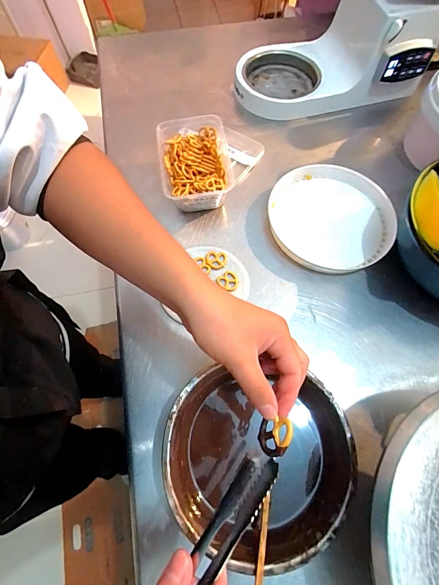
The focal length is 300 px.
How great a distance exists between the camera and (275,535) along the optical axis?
310 millimetres

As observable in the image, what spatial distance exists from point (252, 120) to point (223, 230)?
0.283m

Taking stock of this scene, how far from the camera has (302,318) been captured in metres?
0.444

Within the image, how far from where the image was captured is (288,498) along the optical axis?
335 mm

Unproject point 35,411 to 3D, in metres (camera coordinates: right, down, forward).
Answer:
(-0.209, 0.134, 0.335)

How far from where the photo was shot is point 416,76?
59.6 cm

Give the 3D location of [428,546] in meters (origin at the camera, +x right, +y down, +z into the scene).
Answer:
(0.163, 0.198, 0.231)

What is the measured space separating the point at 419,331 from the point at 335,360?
0.449 ft

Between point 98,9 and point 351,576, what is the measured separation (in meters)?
2.480

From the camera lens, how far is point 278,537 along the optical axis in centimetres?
30.8

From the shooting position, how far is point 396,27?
51.9 cm

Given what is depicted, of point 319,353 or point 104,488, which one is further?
point 104,488

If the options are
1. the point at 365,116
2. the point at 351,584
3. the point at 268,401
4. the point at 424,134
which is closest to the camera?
the point at 268,401

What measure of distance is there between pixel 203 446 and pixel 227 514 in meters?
0.137

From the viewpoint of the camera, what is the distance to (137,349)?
0.424 m

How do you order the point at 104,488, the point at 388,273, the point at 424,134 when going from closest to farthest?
the point at 388,273, the point at 424,134, the point at 104,488

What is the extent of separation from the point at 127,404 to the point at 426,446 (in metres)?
0.337

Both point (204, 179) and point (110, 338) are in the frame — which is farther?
point (110, 338)

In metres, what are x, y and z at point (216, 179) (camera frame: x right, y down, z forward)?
(-0.006, -0.187, 0.489)

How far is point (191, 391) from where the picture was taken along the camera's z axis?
342 mm

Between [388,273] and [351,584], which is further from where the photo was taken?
[388,273]

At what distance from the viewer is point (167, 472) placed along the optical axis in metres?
0.309

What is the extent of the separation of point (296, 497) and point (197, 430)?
0.133m
